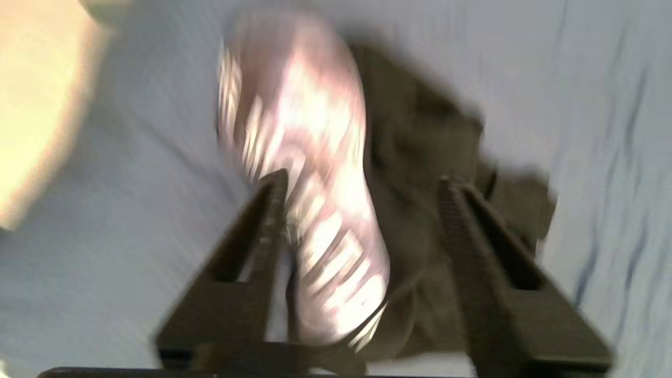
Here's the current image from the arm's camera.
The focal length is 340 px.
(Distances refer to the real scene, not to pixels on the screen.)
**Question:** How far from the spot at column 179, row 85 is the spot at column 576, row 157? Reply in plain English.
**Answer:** Looks like 17.0 inches.

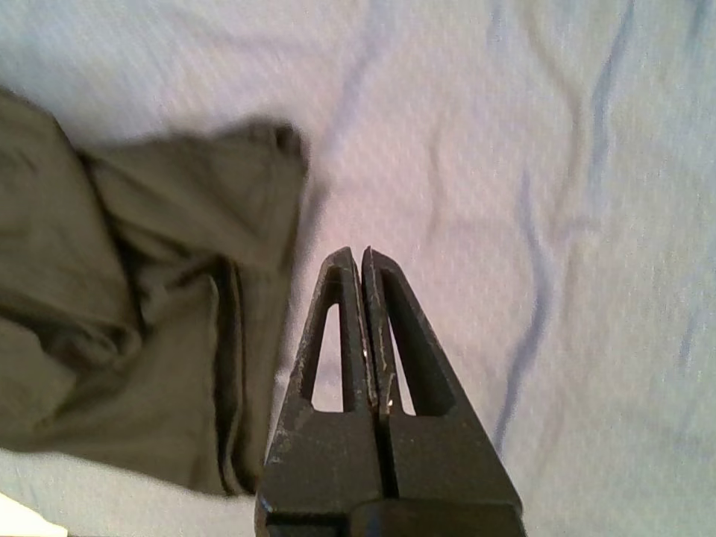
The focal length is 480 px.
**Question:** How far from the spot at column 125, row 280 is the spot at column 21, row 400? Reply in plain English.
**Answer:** Looks like 3.7 inches.

